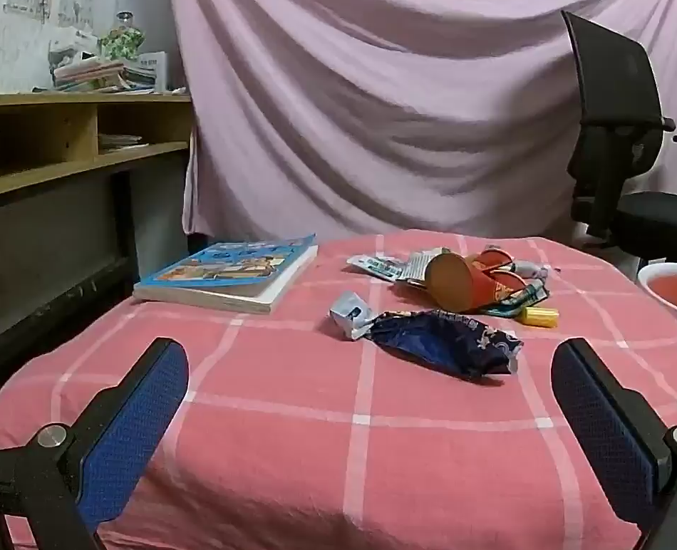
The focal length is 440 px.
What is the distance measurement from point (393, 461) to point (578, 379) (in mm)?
143

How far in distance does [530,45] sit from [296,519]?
133.3 centimetres

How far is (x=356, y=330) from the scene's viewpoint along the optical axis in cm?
32.3

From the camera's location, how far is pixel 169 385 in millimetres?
104

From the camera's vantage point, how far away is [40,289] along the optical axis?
104.3 centimetres

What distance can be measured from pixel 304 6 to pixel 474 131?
61.4 centimetres

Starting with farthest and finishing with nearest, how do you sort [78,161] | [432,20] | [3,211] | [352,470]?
[432,20] > [3,211] > [78,161] > [352,470]

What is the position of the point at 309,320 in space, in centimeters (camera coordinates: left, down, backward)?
(2.3, 3.7, -35.3)

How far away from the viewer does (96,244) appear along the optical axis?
130.5 centimetres

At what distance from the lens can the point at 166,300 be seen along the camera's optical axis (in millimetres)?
386

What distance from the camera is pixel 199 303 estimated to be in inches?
14.92

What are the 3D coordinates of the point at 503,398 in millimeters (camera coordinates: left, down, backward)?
(-102, 80, -254)

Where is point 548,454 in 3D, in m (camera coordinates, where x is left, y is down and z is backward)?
(-0.110, 0.101, -0.203)

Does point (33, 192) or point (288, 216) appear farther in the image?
point (288, 216)

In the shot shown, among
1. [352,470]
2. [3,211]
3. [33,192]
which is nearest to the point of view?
[352,470]

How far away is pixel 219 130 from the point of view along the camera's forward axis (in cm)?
115.7

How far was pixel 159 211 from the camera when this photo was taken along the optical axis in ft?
4.599

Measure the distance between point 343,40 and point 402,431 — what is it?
1.153m

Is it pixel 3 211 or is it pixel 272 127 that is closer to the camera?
pixel 3 211

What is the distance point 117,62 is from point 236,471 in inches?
42.80

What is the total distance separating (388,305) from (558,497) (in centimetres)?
22.8

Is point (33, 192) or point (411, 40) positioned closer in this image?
point (33, 192)

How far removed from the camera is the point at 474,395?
260mm
